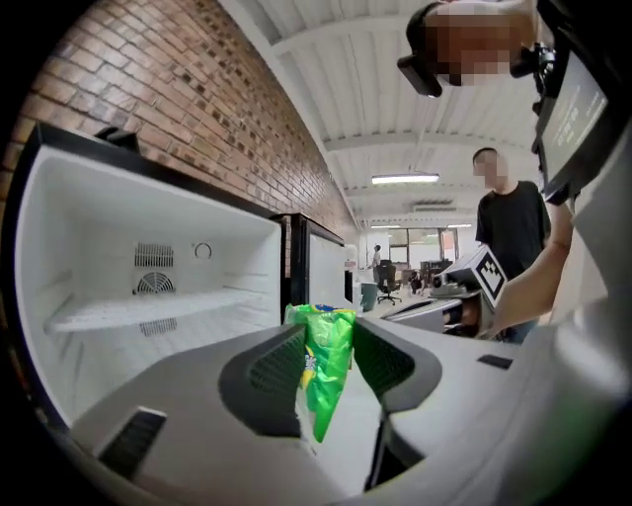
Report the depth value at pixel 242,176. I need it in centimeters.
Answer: 59 cm
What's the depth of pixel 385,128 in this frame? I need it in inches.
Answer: 71 in
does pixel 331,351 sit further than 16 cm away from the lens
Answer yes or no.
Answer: No
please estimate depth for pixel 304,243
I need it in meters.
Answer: 0.30 m
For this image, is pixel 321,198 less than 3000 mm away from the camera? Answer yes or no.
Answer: Yes
